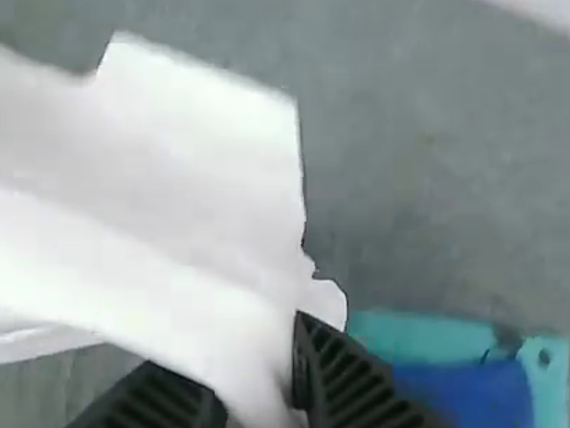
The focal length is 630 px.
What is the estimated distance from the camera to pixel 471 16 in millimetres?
495

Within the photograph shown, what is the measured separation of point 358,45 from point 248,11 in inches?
3.21

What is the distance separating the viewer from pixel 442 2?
0.49 m

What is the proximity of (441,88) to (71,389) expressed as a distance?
1.046 feet

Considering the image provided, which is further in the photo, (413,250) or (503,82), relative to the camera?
(503,82)

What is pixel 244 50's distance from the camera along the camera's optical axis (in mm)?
423

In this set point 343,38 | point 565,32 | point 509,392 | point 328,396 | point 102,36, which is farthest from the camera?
point 565,32

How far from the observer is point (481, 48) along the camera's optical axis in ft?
1.59

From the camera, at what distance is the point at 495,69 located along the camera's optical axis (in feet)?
1.59

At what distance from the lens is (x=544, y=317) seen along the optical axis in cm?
42.0

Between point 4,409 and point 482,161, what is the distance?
1.111 ft

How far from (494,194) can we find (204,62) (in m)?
0.22

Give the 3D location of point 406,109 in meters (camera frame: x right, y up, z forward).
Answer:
(0.087, 0.075, 0.446)

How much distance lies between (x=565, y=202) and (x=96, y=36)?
34.5 cm

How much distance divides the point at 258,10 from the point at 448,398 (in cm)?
28.2

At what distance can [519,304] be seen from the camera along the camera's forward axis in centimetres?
41.8

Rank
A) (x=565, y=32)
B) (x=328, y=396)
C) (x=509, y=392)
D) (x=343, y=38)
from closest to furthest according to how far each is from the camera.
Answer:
(x=328, y=396)
(x=509, y=392)
(x=343, y=38)
(x=565, y=32)

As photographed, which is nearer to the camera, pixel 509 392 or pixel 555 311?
pixel 509 392

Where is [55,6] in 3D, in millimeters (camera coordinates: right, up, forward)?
(-140, 127, 396)

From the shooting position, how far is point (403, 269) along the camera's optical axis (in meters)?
0.40

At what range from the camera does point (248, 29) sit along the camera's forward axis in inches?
16.93

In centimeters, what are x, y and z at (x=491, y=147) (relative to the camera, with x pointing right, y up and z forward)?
(15.2, 4.9, 45.6)
